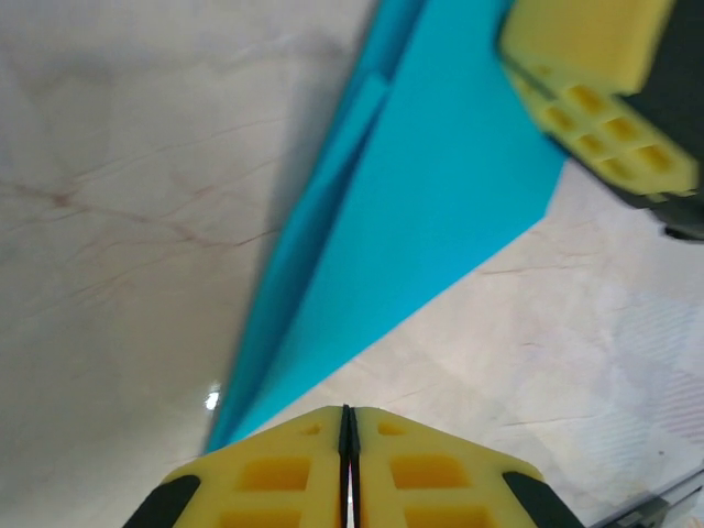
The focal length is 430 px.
Distance from camera to the spot at pixel [234, 136]: does it exceed 200 millimeters?
a: No
b: Yes
a: No
What is the distance between the spot at pixel [234, 136] and the spot at pixel [647, 142], measured point to point?
a: 197 millimeters
b: 99 millimeters
b: 99 millimeters
which is deeper the spot at pixel [233, 488] or the spot at pixel [254, 267]
a: the spot at pixel [233, 488]
b: the spot at pixel [254, 267]
b: the spot at pixel [254, 267]
What's the depth of the spot at pixel [647, 142] in this frame?
a: 175 millimeters
b: 105 millimeters
c: 292 millimeters
d: 486 millimeters
b: 105 millimeters
How far is the spot at pixel [25, 454] from where the picture was taken?
a: 47 millimeters
b: 231 millimeters
c: 135 millimeters
d: 79 millimeters
d: 79 millimeters
